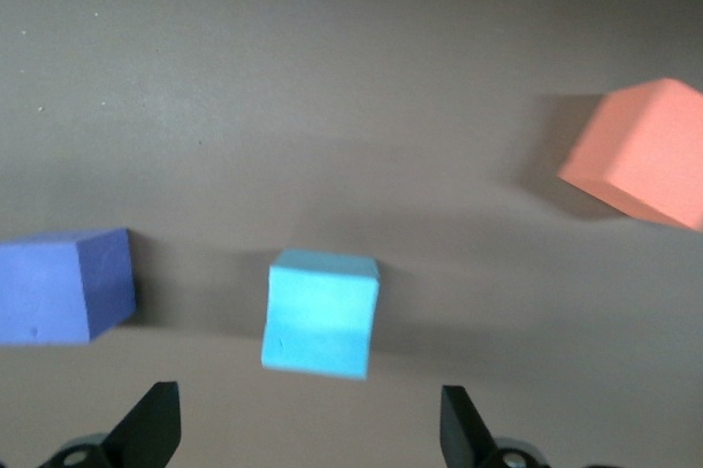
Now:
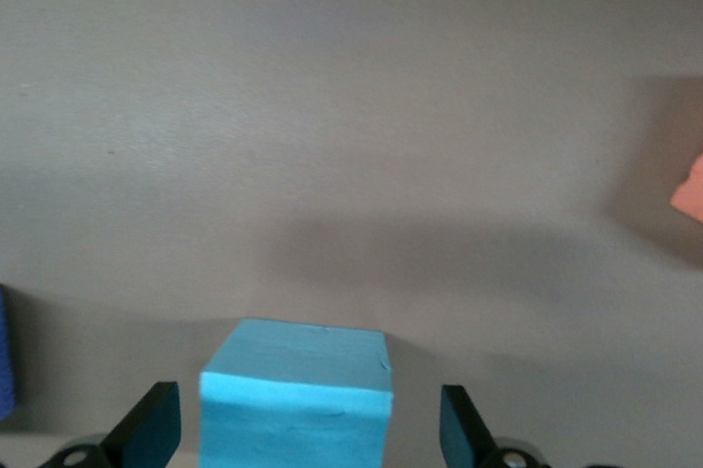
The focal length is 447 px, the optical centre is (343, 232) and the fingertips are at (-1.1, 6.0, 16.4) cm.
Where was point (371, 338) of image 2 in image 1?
[367, 260]
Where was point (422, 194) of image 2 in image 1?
[401, 171]
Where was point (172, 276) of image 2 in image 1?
[239, 222]
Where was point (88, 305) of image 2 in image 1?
[185, 242]
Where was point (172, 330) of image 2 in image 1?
[240, 257]
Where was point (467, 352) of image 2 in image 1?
[430, 272]
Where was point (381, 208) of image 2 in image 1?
[374, 180]
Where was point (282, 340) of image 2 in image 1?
[312, 259]
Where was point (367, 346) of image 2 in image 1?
[364, 263]
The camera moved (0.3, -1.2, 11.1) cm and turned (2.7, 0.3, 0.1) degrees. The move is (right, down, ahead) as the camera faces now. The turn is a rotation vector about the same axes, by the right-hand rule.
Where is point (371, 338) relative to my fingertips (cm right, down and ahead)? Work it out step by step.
In image 1: (367, 260)
Lens distortion: small
Without the rotation = (367, 260) rotated by (-2.7, -0.3, -0.1) degrees = (365, 281)
Shift in y = 281 - 338 = -57 px
Pixels from centre = 281 - 232 = 49 px
Depth = (focal length * move down - pixels from centre * move ahead) / shift = (447 * (-1.2) - 49 * 11.1) / (-57) = (-536.4 - 543.9) / (-57) = -1080.3 / (-57) = 19.0 cm
Right of the camera = (x - centre x) * depth / focal length = (371 - 343) * 19.0 / 447 = 1.2 cm
Down from the camera = (y - centre y) * depth / focal length = (338 - 232) * 19.0 / 447 = 4.5 cm
Offset = (right, down, depth) - fingertips = (1.2, 4.5, 19.0) - (-1.1, 6.0, 16.4) = (2.3, -1.5, 2.6) cm
Is that point where the fingertips would close? no
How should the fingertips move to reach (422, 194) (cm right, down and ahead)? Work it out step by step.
In image 1: (401, 171)
Lens distortion: small
Without the rotation = (401, 171) rotated by (-2.7, -0.3, -0.1) degrees = (398, 192)
Shift in x = 398 - 422 = -24 px
Pixels from centre = 398 - 343 = 55 px
Depth = (focal length * move right - pixels from centre * move ahead) / shift = (447 * 0.3 - 55 * 11.1) / (-24) = (134.1 - 610.5) / (-24) = -476.4 / (-24) = 19.8 cm
Right of the camera = (x - centre x) * depth / focal length = (422 - 343) * 19.8 / 447 = 3.5 cm
Down from the camera = (y - centre y) * depth / focal length = (194 - 232) * 19.8 / 447 = -1.7 cm
Offset = (right, down, depth) - fingertips = (3.5, -1.7, 19.8) - (-1.1, 6.0, 16.4) = (4.6, -7.7, 3.4) cm
Is that point where the fingertips would close? no
